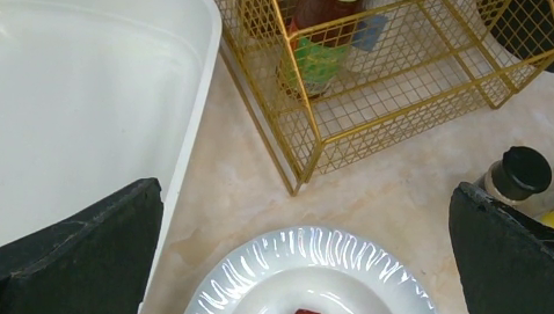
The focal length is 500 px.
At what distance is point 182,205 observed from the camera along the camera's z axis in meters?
0.45

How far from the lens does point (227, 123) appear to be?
490 mm

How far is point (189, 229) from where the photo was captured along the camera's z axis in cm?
44.2

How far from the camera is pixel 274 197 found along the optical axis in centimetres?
46.4

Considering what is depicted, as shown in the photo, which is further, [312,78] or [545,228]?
[312,78]

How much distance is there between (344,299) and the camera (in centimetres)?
41.8

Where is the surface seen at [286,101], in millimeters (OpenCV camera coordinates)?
(10, -54, 484)

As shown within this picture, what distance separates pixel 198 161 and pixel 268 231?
0.09 meters

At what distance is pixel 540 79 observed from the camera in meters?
0.56

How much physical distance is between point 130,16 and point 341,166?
0.844 feet

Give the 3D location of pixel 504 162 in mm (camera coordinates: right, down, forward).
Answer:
(181, 5, 390)

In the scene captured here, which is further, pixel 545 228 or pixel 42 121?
pixel 42 121

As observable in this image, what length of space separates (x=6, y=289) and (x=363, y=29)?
0.37m

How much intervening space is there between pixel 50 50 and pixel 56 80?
0.04 metres

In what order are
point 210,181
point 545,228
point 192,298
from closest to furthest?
1. point 545,228
2. point 192,298
3. point 210,181

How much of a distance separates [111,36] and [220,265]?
26.8 centimetres

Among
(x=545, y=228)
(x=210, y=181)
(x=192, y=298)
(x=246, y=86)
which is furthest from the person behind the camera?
(x=246, y=86)

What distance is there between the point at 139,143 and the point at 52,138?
76 millimetres

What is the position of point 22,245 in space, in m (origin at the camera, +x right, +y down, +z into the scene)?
(-0.048, 0.017, 0.098)

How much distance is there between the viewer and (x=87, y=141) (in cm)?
46.1

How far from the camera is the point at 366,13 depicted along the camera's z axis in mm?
365

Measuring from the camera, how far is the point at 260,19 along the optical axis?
0.45 metres
